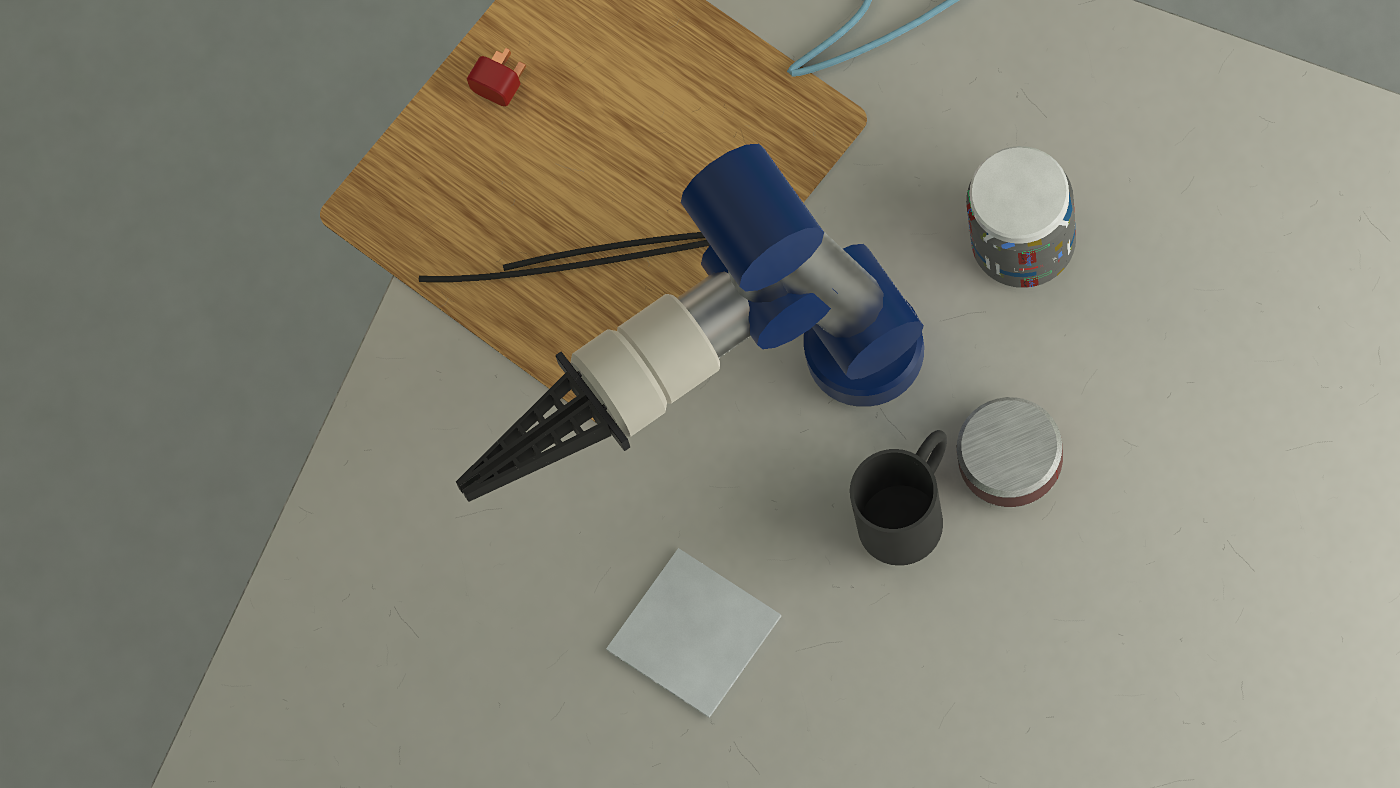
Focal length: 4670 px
Taking depth into account, the plug at [495, 78] and the can at [1010, 452] are two feet apart.
The distance between the lens and the plug at [495, 78] is thirteen feet.
In camera coordinates, point [267, 461] has a depth of sixteen feet.
As far as I can tell, point [323, 730] is twelve feet from the camera.
